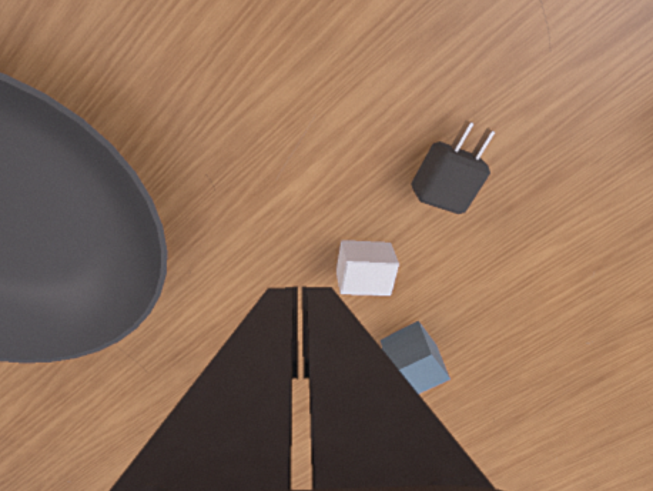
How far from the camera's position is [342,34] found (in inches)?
7.87

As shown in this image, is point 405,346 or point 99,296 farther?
point 405,346

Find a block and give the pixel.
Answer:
(367, 267)

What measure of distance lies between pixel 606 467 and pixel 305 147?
0.455 m

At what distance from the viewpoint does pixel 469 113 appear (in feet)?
0.746

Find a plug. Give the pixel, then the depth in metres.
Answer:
(452, 173), 0.223 metres

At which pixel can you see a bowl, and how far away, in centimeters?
(43,227), 23.5 centimeters

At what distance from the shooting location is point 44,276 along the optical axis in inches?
9.95

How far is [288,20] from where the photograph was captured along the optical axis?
0.194 metres

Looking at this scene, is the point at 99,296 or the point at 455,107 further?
the point at 99,296

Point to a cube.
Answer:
[417,357]

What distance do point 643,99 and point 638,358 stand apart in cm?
22.2

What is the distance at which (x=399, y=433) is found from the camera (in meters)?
0.070

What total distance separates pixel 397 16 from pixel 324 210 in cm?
10.4

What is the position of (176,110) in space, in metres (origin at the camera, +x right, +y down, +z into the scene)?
(-0.073, -0.065, 0.211)

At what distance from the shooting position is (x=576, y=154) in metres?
0.247

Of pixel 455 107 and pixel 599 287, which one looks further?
pixel 599 287

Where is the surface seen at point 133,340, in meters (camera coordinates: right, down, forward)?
(-0.129, 0.063, 0.293)

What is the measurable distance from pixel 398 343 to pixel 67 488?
32.1cm

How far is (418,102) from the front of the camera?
0.726 feet

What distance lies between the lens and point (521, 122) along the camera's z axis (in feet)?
0.764
